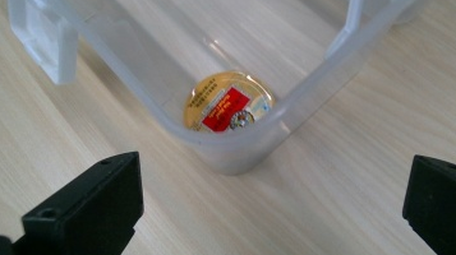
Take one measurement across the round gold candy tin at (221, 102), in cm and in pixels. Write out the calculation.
Physical size ≈ 6.6 cm
Endpoints: (187, 102), (273, 102)
Size in the image = 273 − 187 = 86 px
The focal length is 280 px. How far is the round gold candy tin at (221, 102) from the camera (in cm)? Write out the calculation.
Distance = focal length × physical size / size in the image = 280 × 6.6 / 86 = 21.5 cm
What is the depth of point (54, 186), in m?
0.217
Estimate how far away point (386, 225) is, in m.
0.206
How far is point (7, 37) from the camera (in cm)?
26.0
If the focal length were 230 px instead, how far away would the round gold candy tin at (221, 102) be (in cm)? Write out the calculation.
Distance = focal length × physical size / size in the image = 230 × 6.6 / 86 = 17.7 cm
